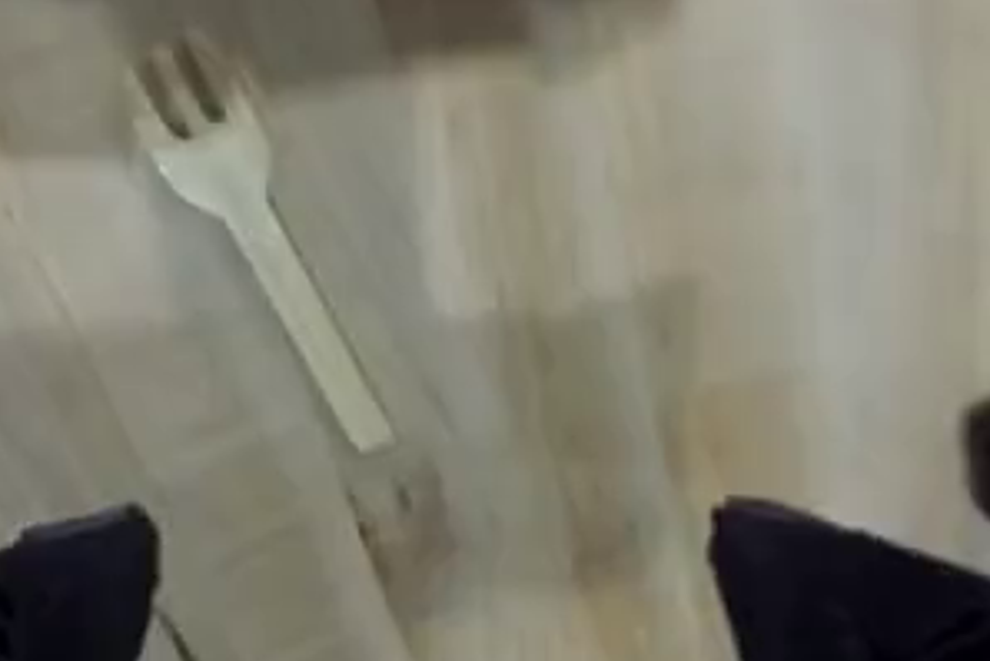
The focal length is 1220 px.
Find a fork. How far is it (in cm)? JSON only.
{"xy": [194, 114], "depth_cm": 27.2}
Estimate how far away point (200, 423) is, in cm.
31.0
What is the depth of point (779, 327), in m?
0.340
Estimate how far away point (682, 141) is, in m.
0.305
